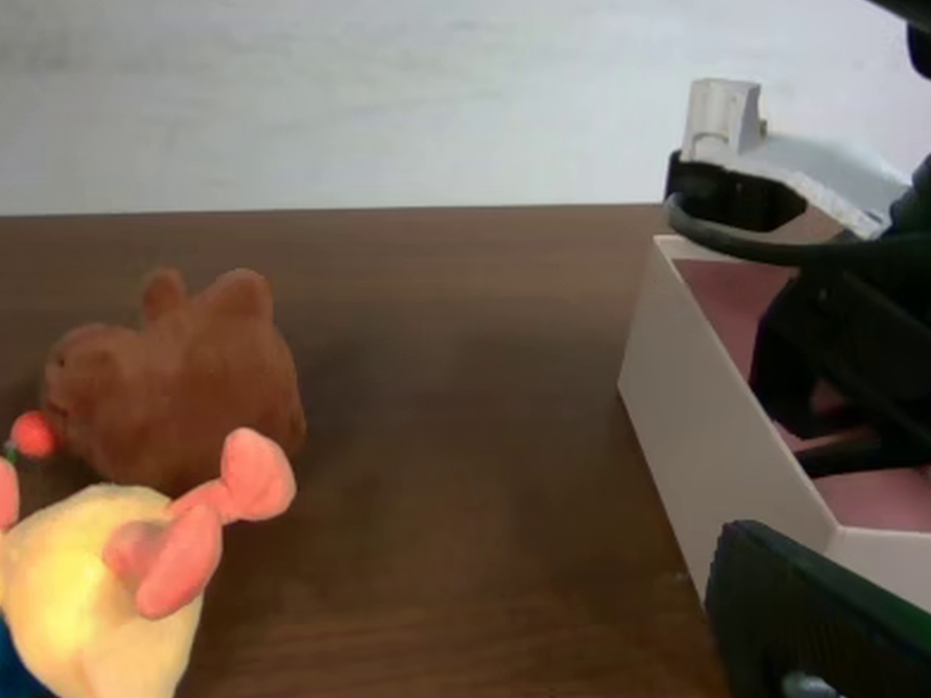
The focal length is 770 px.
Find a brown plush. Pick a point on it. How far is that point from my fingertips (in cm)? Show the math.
Where the fingertips would meet: at (344, 566), depth ≈ 9.5 cm
Brown plush: at (162, 385), depth ≈ 32.3 cm
Ahead = object depth - fingertip depth = 32.3 - 9.5 = 22.8 cm
Right of the fingertips ≈ -7.8 cm
Down from the fingertips ≈ 0.5 cm
Straight-line distance = √(ahead² + right² + down²) = √(22.8² + (-7.8)² + 0.5²) = 24.1 cm
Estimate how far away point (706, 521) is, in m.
0.298
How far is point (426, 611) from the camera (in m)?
0.296
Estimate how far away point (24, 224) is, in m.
0.592
